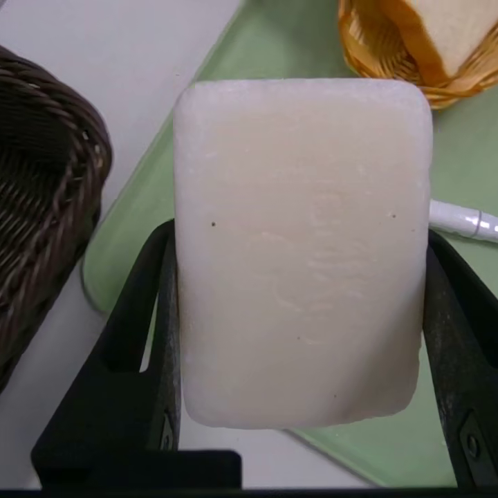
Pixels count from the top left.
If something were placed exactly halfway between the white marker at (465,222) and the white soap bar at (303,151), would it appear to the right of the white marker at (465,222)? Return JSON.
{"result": "no"}
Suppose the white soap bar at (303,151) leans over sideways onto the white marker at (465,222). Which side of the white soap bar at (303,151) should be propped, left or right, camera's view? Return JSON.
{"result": "right"}
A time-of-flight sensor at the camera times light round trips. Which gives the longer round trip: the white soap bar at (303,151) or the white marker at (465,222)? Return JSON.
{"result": "the white marker"}
